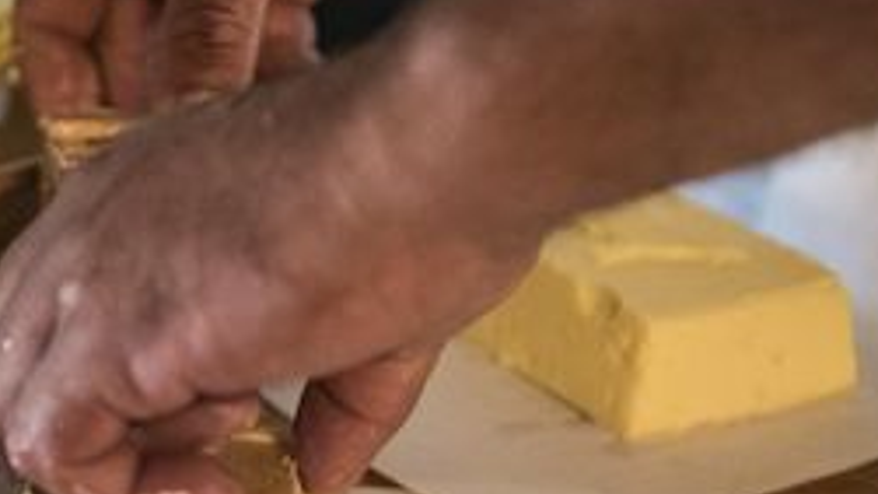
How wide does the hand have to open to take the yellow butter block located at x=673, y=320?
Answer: ~6.9 cm.
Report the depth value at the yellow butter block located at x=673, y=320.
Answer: ~97.3 cm.
